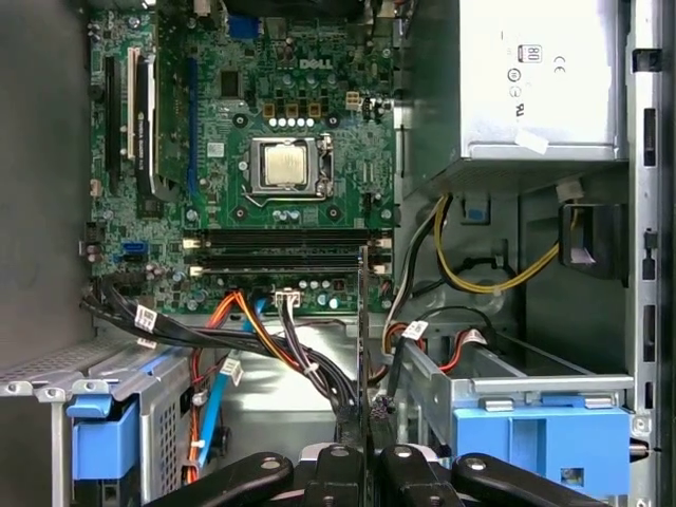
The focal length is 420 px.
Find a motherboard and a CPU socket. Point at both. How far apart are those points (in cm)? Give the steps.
Motherboard: at (243, 129), depth ≈ 33.7 cm
CPU socket: at (289, 168), depth ≈ 33.3 cm
Difference in the image plane ≈ 5.0 cm
Depth difference = 33.7 − 33.3 = 0.4 cm
Straight-line distance = √(difference in the image plane² + depth difference²) = √(5.0² + 0.4²) = 5.0 cm
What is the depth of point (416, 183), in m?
0.299
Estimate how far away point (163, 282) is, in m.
0.335
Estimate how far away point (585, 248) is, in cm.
20.9
